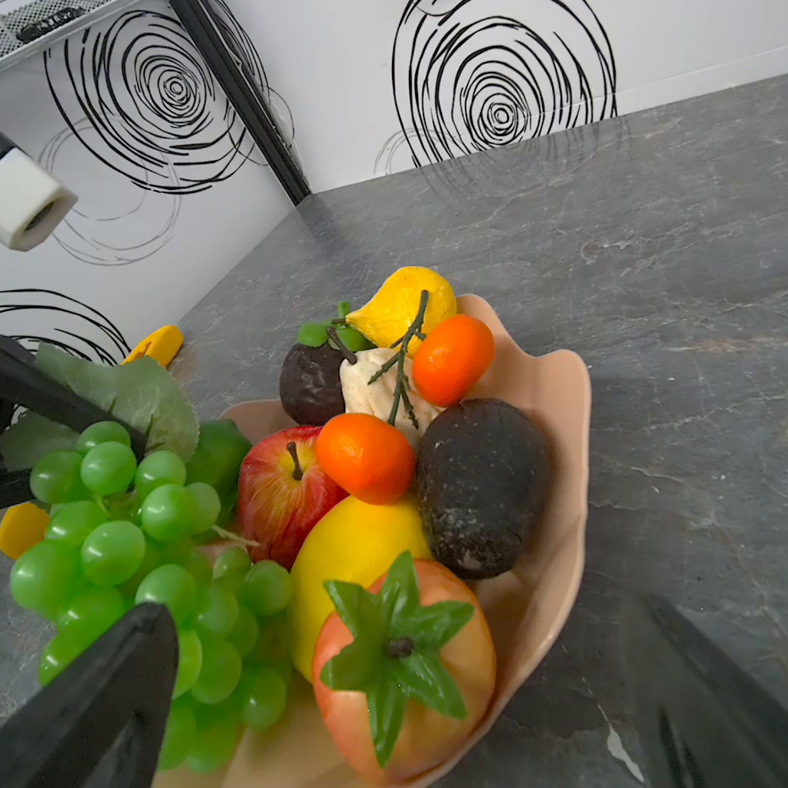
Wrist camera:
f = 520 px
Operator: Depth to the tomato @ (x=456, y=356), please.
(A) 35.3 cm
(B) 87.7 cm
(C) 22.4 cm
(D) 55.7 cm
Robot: C
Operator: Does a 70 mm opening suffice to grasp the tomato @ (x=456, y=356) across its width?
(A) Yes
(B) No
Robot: A
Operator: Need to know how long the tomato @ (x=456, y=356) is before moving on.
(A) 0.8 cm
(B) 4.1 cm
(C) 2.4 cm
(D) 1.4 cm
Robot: B
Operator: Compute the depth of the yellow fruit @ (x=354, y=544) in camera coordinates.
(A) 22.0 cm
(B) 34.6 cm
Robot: A
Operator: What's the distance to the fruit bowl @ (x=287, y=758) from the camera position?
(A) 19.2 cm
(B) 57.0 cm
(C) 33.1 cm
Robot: A
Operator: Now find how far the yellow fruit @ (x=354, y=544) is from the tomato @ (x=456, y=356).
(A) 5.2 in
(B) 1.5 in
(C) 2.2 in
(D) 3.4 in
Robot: D
